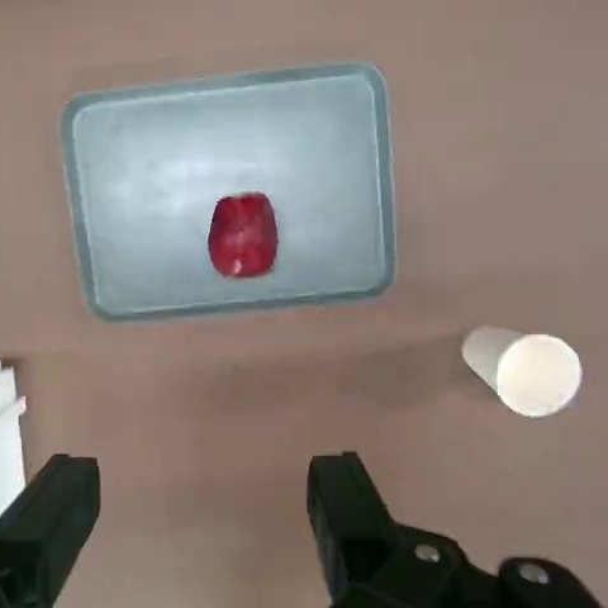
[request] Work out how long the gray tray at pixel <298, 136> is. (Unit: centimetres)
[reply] 35.1 cm
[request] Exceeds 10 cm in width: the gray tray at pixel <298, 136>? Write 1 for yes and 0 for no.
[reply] 1
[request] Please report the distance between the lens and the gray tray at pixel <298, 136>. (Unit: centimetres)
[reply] 52.3 cm
